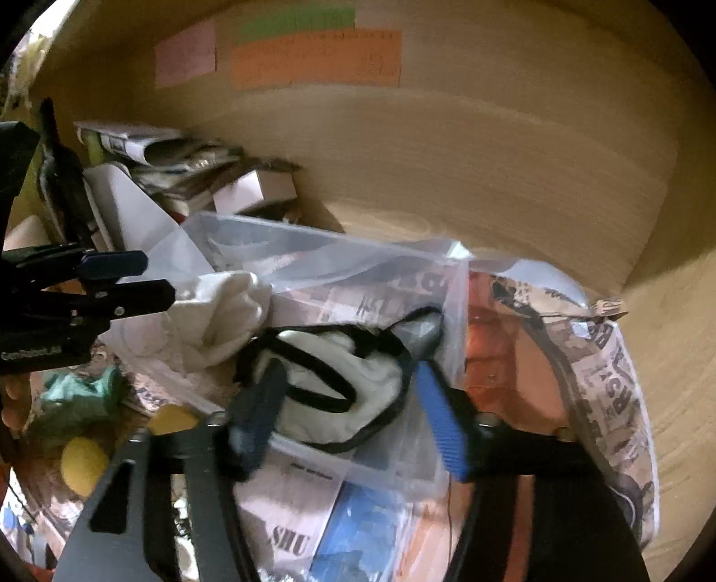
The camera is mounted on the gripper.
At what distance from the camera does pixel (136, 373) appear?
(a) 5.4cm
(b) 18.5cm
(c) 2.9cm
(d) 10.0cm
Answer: b
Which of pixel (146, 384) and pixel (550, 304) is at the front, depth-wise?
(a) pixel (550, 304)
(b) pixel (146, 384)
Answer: b
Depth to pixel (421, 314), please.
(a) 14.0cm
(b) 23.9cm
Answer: b
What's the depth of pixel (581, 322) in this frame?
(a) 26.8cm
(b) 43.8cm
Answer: a
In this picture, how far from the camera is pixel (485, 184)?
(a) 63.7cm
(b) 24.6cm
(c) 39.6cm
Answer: b
